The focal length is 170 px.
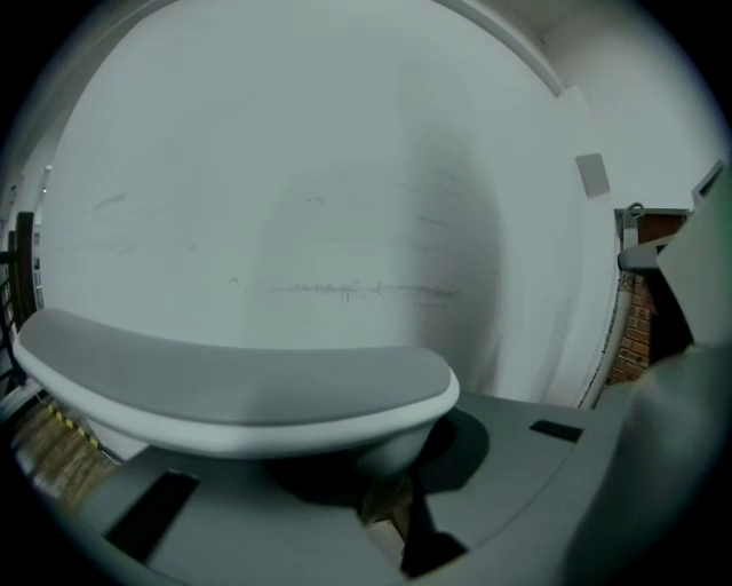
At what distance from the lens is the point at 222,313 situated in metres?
0.203

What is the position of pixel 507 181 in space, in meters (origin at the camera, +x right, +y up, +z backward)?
(0.312, 0.247, -0.282)

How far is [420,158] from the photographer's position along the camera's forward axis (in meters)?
0.230

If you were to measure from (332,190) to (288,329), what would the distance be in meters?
0.202

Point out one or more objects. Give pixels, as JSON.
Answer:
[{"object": "white dustpan handle", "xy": [230, 388]}]

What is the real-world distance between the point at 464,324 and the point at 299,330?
302 mm

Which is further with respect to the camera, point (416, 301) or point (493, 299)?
point (493, 299)

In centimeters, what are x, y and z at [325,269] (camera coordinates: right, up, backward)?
(-5.7, 3.1, -23.0)

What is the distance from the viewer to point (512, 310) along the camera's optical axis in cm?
35.2

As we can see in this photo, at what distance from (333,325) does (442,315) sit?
0.189 metres

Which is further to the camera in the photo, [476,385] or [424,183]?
[476,385]

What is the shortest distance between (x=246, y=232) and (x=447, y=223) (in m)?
0.304

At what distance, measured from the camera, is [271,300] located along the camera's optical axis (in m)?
0.219

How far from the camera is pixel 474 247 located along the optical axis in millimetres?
285

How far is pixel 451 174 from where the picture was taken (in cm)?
24.8

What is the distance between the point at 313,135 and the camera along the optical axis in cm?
18.8

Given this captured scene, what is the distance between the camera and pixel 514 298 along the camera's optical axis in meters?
0.346

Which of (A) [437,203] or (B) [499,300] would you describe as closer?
(A) [437,203]
